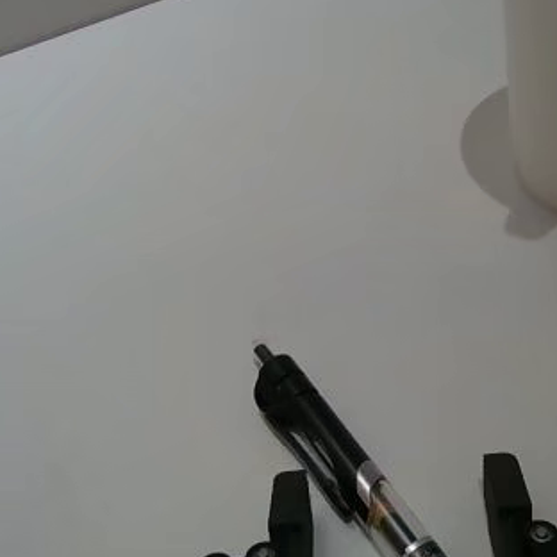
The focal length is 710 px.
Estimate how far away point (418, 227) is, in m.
0.275
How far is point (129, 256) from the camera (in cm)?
27.1
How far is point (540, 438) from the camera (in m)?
0.223
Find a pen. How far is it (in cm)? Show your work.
Pixel: (297, 413)
Opposite edges: (349, 520), (392, 487)
Apparent size = √((392 − 349)² + (520 − 487)²) = 54 px
True size ≈ 1.6 cm
Depth = focal length × true size ÷ apparent size = 710 × 1.6 ÷ 54 = 21.0 cm
